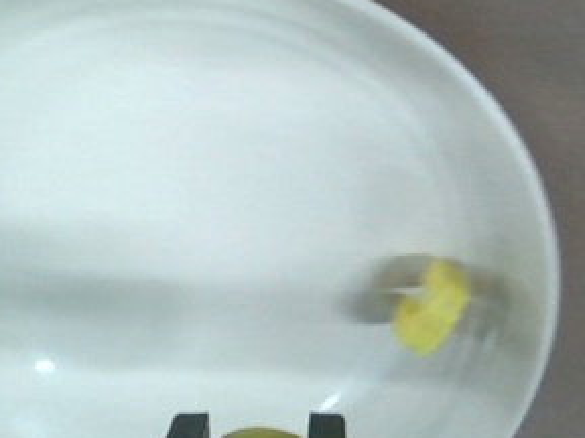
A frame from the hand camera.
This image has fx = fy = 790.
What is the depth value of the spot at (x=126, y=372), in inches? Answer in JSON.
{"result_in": 9.1}
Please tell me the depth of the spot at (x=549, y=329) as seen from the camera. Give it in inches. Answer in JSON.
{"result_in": 8.3}
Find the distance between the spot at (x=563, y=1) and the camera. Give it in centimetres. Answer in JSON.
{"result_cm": 19.6}
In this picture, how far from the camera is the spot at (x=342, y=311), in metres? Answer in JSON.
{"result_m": 0.229}
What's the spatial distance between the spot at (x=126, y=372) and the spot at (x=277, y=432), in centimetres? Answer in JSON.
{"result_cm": 8.8}
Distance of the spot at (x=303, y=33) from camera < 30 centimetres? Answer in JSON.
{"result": true}
